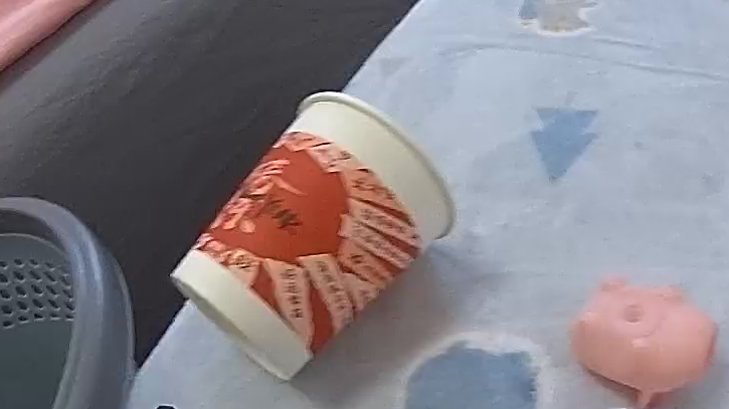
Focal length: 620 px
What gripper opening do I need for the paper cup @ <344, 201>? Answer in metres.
Just about 0.058 metres.
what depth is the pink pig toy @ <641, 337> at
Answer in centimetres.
I'd say 17.4 centimetres.
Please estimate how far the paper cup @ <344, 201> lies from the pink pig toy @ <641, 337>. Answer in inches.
I get 3.9 inches.
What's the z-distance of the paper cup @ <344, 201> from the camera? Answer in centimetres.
It's about 19.1 centimetres away.
